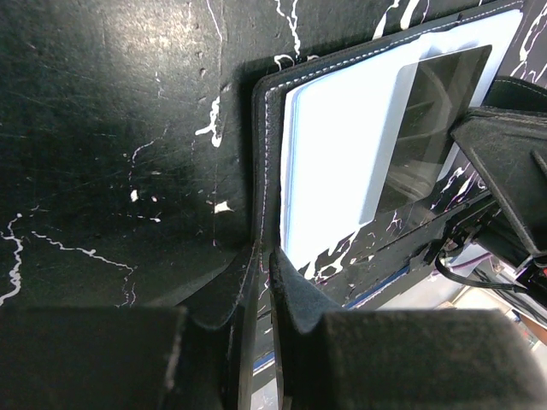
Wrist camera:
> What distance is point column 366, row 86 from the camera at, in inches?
approx. 4.6 in
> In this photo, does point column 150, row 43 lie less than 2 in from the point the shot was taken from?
no
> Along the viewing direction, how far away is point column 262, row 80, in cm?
approx. 9.8 cm
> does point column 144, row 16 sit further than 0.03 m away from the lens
yes
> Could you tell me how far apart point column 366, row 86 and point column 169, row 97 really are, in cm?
approx. 6.9 cm
